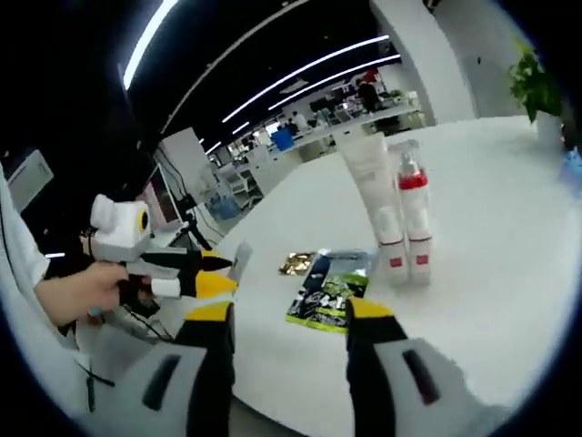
distance from camera to the green-and-black packet at (328, 293):
27 centimeters
distance from camera to the gold sachet at (295, 263):
38 centimeters
distance from camera to the white tube at (373, 191):
21 centimeters
distance from camera to the red-capped pump bottle at (414, 206):
16 centimeters
distance from camera to pixel (277, 375):
18 centimeters
distance from camera to pixel (436, 289):
18 centimeters
pixel (326, 87) depth:
463 centimeters
Euclidean distance the gold sachet at (295, 263) to the green-and-black packet at (328, 293):
12 centimeters
